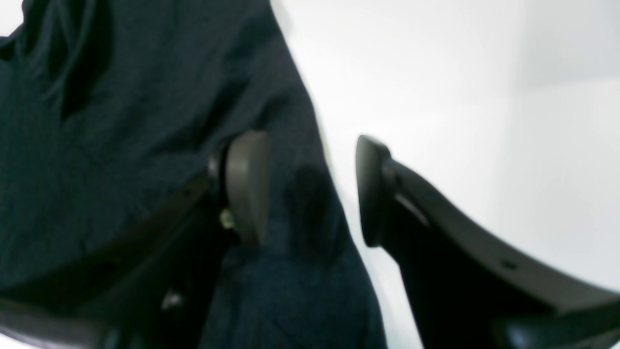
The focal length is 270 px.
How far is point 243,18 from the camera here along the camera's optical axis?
0.534 ft

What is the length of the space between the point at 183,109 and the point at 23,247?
5.43 inches

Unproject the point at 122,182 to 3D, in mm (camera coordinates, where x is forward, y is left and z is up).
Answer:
(167, 119, -5)

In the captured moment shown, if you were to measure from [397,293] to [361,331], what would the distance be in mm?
29

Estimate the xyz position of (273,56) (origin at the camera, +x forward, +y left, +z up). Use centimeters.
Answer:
(16.5, 2.3, 7.4)

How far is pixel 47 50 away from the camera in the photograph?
0.544 feet

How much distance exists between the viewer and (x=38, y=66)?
0.166 metres

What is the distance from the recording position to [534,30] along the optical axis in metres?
0.145

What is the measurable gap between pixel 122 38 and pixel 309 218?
164mm

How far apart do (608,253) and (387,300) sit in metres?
0.117

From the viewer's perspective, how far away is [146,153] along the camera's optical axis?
0.164m

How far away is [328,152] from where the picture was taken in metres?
0.159

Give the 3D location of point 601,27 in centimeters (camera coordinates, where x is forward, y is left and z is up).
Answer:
(14.0, -15.9, 8.0)

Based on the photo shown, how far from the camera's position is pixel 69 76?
16.2 centimetres

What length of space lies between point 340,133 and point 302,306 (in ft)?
0.333

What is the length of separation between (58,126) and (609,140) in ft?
1.049

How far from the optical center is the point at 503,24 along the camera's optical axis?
0.147 metres

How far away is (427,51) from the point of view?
0.152 metres
